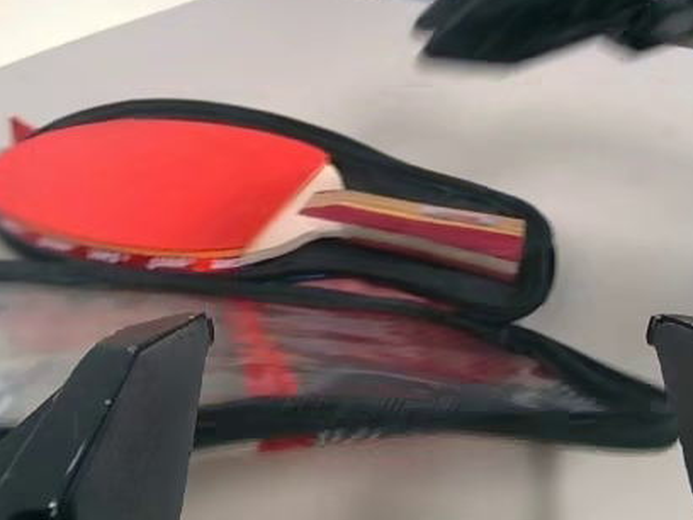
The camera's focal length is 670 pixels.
Q: Is it the spot at column 435, row 259 or the spot at column 136, row 345 that's closer to the camera?
A: The spot at column 136, row 345
Q: The spot at column 591, row 17 and the spot at column 262, row 180: which of them is farther from the lens?
A: The spot at column 262, row 180
Q: Estimate the camera's range to the spot at column 225, row 213. Measure in meters.
A: 0.305 m
Q: whats closer to the camera the spot at column 590, row 279 or the spot at column 498, row 497
A: The spot at column 498, row 497
Q: In the actual world, the spot at column 136, row 345 is how far from the spot at column 498, row 497? Measure in meters.
A: 0.157 m
Q: How far off is the spot at column 262, row 180 from the spot at column 225, row 213? Measure in meters.
A: 0.036 m
